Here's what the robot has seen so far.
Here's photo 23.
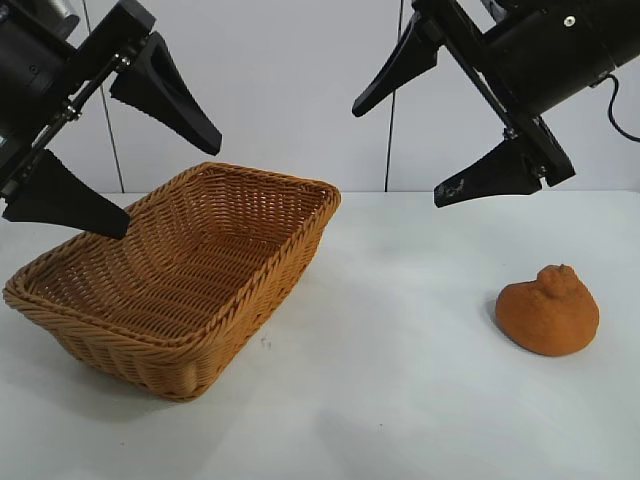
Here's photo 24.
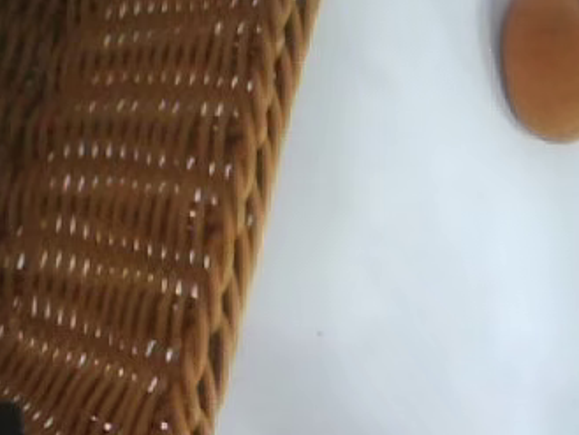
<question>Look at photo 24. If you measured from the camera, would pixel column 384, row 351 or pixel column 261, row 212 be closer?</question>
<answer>pixel column 261, row 212</answer>
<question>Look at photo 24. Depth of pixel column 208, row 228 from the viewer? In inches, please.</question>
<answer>9.0</answer>
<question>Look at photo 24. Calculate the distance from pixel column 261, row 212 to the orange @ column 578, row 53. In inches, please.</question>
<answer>9.7</answer>
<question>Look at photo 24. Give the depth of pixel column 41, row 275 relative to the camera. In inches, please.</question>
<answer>10.4</answer>
